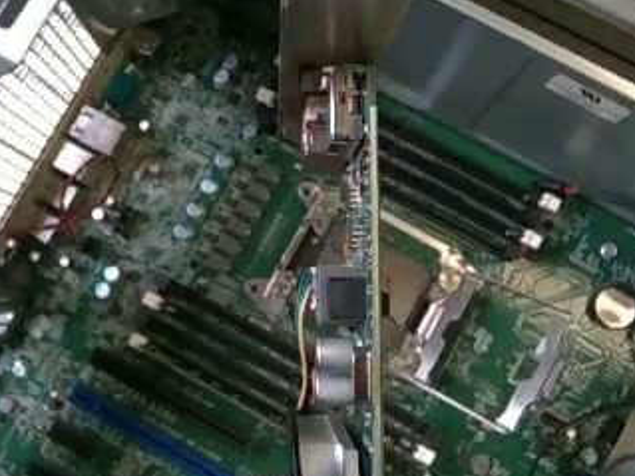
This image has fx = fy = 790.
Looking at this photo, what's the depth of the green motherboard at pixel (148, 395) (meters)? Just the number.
0.379

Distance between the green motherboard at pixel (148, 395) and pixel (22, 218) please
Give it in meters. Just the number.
0.106

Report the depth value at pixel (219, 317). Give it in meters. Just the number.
0.389

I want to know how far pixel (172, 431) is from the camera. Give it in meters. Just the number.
0.385

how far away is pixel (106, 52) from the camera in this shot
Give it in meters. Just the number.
0.372

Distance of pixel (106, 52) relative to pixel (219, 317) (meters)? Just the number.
0.141

